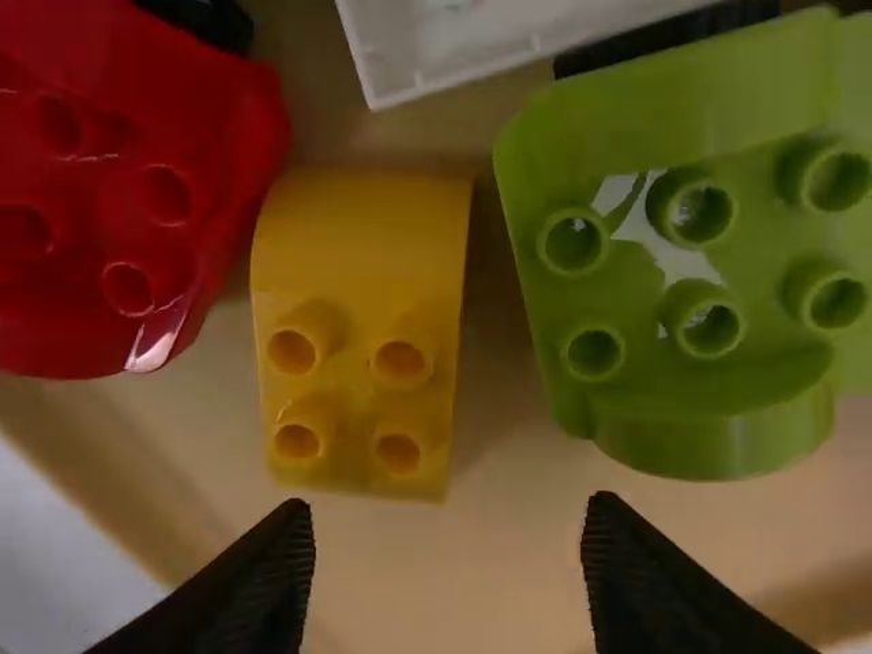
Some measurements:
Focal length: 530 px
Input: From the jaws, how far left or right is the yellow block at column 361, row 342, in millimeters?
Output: 14 mm to the left
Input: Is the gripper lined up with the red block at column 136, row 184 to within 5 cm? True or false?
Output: False
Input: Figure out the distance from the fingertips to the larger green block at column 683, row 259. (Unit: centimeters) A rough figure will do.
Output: About 6 cm
